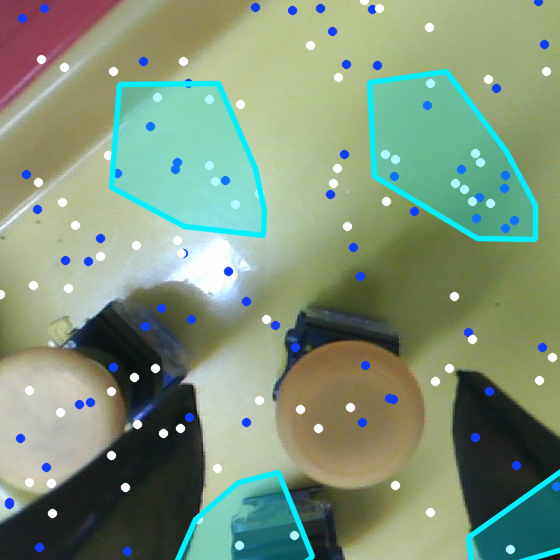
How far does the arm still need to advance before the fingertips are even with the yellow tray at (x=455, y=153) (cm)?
~12.2 centimeters.
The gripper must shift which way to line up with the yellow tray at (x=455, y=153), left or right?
Right.
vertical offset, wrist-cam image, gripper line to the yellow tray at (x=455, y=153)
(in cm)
3.4 centimeters up.
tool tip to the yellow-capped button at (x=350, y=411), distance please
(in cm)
~3.2 centimeters.
